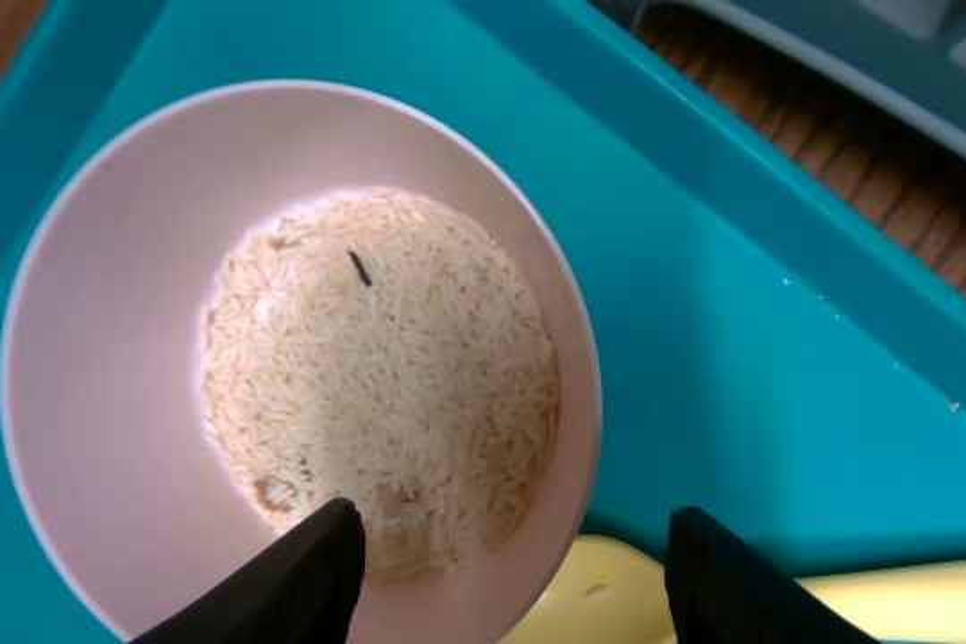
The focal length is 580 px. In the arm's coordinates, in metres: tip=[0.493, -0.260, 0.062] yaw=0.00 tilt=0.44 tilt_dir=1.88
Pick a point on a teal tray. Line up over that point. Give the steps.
Teal tray: at (795, 351)
Spot straight below the gripper: (546, 440)
Gap right in the image ≈ 0.062 m
Gap up in the image ≈ 0.026 m
Image right, in the arm's axes = (cos(yaw), sin(yaw)) = (cos(0.00), sin(0.00)) = (1.000, 0.000)
Image up, in the arm's axes = (-sin(yaw), cos(yaw)) = (0.000, 1.000)
Move = gap right × image right + gap up × image up = 0.062 × (1.000, 0.000) + 0.026 × (0.000, 1.000) = (0.062, 0.026) m
Goal = tip + move = (0.493, -0.260) + (0.062, 0.026) = (0.555, -0.234) m
Distance to move = √(0.062² + 0.026²) = 0.067 m
Lined up already (within 0.02 m)? 0.067 ≥ 0.02, so no
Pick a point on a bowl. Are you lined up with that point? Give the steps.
Bowl: at (147, 525)
Spot straight below the gripper: (546, 440)
Gap right in the image ≈ -0.096 m
Gap up in the image ≈ -0.018 m
Image right, in the arm's axes = (cos(yaw), sin(yaw)) = (cos(0.00), sin(0.00)) = (1.000, 0.000)
Image up, in the arm's axes = (-sin(yaw), cos(yaw)) = (0.000, 1.000)
Move = gap right × image right + gap up × image up = -0.096 × (1.000, 0.000) + (-0.018) × (0.000, 1.000) = (-0.096, -0.018) m
Goal = tip + move = (0.493, -0.260) + (-0.096, -0.018) = (0.397, -0.278) m
Distance to move = √((-0.096)² + (-0.018)²) = 0.098 m
Lined up (within 0.02 m)? 0.098 ≥ 0.02, so no
